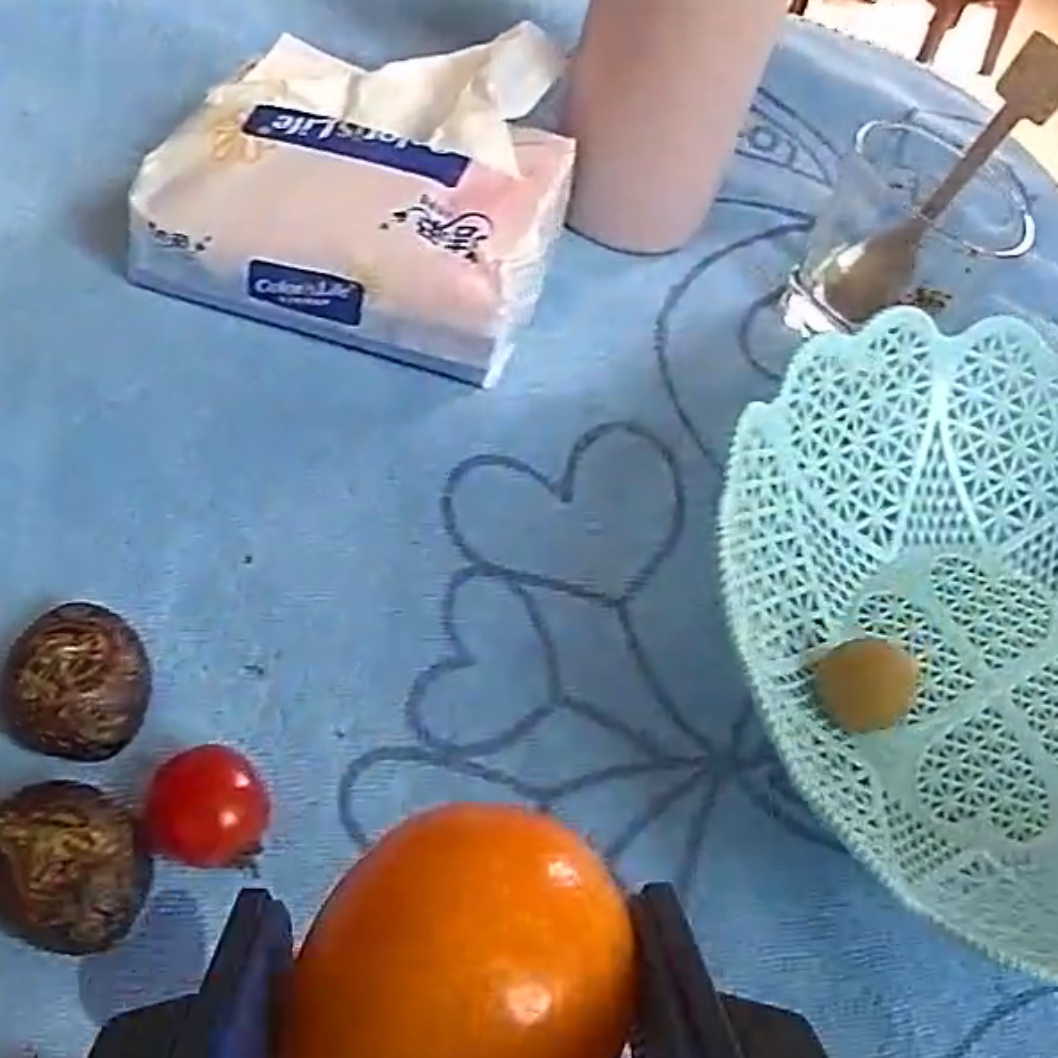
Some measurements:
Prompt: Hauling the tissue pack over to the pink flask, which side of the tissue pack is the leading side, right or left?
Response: right

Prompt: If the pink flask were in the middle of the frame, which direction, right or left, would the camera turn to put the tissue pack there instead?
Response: left

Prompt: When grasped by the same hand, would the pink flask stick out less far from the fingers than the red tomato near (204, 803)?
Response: no

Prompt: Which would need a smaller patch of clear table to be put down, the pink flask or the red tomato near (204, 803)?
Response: the red tomato

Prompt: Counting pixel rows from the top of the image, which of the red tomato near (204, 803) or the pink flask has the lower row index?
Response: the pink flask

